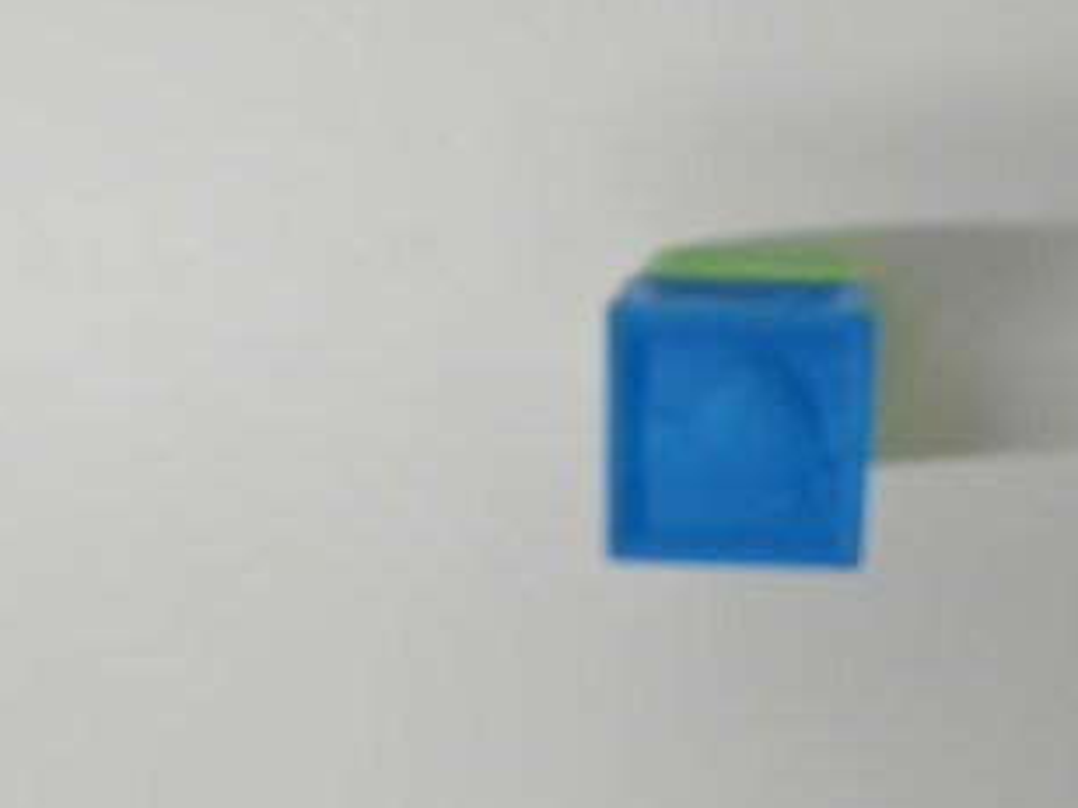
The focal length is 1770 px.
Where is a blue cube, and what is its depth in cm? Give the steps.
Location: (736, 376)
Opposite edges: (610, 416), (869, 425)
Span in the image = √((869 − 610)² + (425 − 416)²) = 259 px
Real span ≈ 5.2 cm
Depth = focal length × real span / span in the image = 1770 × 5.2 / 259 = 35.5 cm
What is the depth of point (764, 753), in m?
0.485
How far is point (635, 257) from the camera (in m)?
0.448
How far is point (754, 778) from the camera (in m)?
0.487
